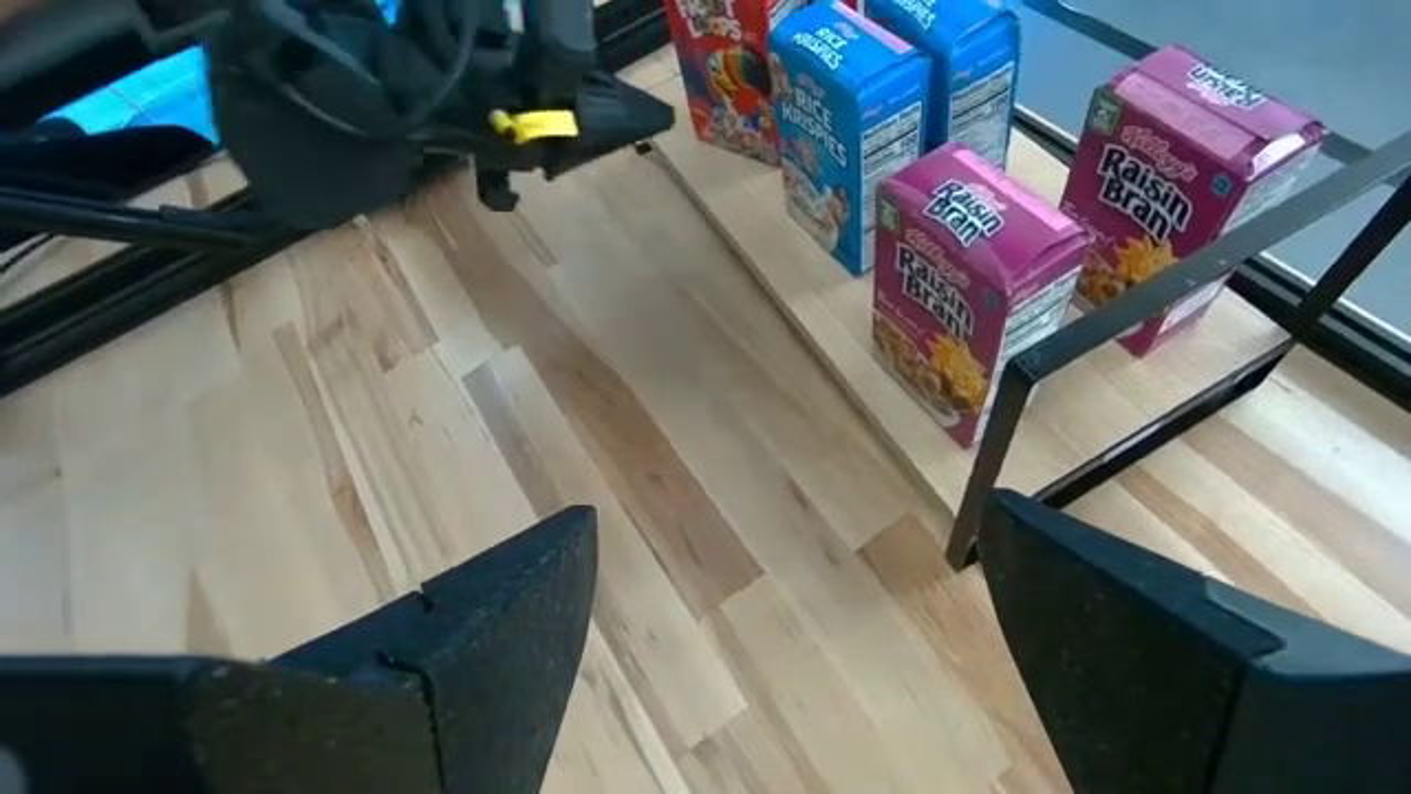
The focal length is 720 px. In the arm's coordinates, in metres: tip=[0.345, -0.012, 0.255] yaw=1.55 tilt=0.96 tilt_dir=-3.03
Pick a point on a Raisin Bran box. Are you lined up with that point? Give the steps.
Raisin Bran box: pixel (982, 252)
Going straight down, the gripper lands at: (848, 760)
Error right in the image ~ 0.070 m
Error up in the image ~ 0.146 m
Image right, in the arm's axes = (cos(yaw), sin(yaw)) = (cos(1.55), sin(1.55)) = (0.021, 1.000)
Image up, in the arm's axes = (-sin(yaw), cos(yaw)) = (-1.000, 0.021)
Move = error right * image right + error up * image up = 0.070 * (0.021, 1.000) + 0.146 * (-1.000, 0.021) = (-0.145, 0.073) m
New position = tip + move = (0.345, -0.012) + (-0.145, 0.073) = (0.200, 0.061) m
Length of the move = sqrt((-0.145)**2 + 0.073**2) = 0.162 m
Lined up (within 0.02 m)? 0.162 >= 0.02, so no
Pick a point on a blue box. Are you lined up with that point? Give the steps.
Blue box: pixel (849, 73)
Going straight down, the gripper lands at: (848, 760)
Error right in the image ~ 0.034 m
Error up in the image ~ 0.252 m
Image right, in the arm's axes = (cos(yaw), sin(yaw)) = (cos(1.55), sin(1.55)) = (0.021, 1.000)
Image up, in the arm's axes = (-sin(yaw), cos(yaw)) = (-1.000, 0.021)
Move = error right * image right + error up * image up = 0.034 * (0.021, 1.000) + 0.252 * (-1.000, 0.021) = (-0.251, 0.039) m
New position = tip + move = (0.345, -0.012) + (-0.251, 0.039) = (0.094, 0.027) m
Length of the move = sqrt((-0.251)**2 + 0.039**2) = 0.254 m
Lined up (within 0.02 m)? 0.254 >= 0.02, so no
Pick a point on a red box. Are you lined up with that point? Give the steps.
Red box: pixel (733, 62)
Going straight down, the gripper lands at: (848, 760)
Error right in the image ~ -0.027 m
Error up in the image ~ 0.361 m
Image right, in the arm's axes = (cos(yaw), sin(yaw)) = (cos(1.55), sin(1.55)) = (0.021, 1.000)
Image up, in the arm's axes = (-sin(yaw), cos(yaw)) = (-1.000, 0.021)
Move = error right * image right + error up * image up = -0.027 * (0.021, 1.000) + 0.361 * (-1.000, 0.021) = (-0.362, -0.019) m
New position = tip + move = (0.345, -0.012) + (-0.362, -0.019) = (-0.017, -0.031) m
Length of the move = sqrt((-0.362)**2 + (-0.019)**2) = 0.362 m
Lined up (within 0.02 m)? 0.362 >= 0.02, so no
